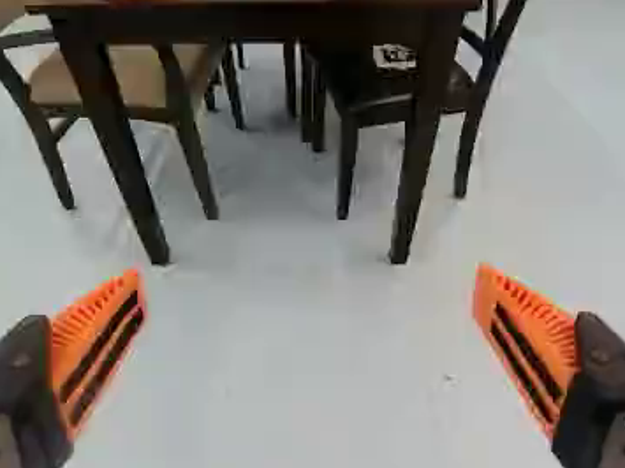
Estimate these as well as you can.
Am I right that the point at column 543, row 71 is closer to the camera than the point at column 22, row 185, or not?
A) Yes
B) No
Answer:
B
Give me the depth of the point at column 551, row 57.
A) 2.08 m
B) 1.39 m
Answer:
A
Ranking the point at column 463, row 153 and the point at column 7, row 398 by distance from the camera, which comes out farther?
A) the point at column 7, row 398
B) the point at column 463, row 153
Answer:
B
